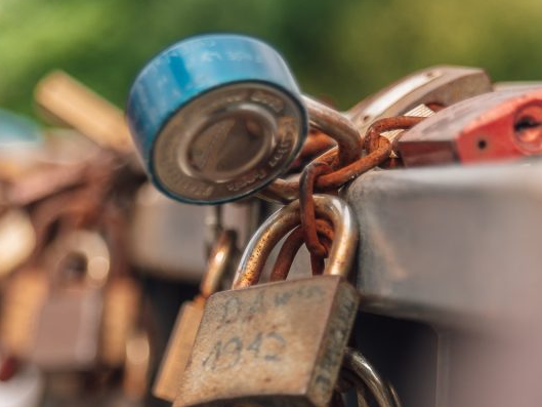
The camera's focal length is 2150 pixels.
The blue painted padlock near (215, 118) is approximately 0.049 metres in width.
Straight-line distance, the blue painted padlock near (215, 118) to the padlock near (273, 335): 0.066 metres.
